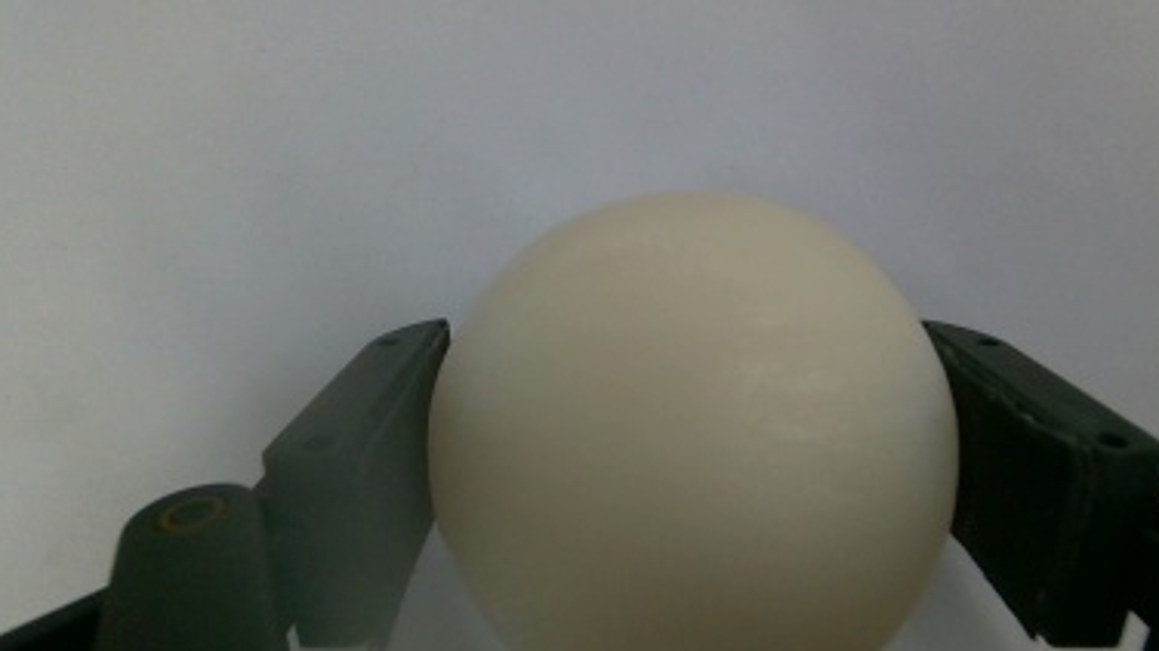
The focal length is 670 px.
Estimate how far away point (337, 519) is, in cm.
6.6
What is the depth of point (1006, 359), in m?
0.082
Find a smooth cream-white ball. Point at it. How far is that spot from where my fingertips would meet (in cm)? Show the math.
Where the fingertips would meet: pixel (674, 359), depth ≈ 11.2 cm
Smooth cream-white ball: pixel (698, 445), depth ≈ 7.1 cm
Forward = object depth - fingertip depth = 7.1 - 11.2 = -4.1 cm
Right of the fingertips ≈ -0.1 cm
Down from the fingertips ≈ 0.7 cm
Straight-line distance = sqrt(forward^2 + right^2 + down^2) = sqrt((-4.1)^2 + (-0.1)^2 + 0.7^2) = 4.2 cm
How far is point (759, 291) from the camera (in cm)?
7.5
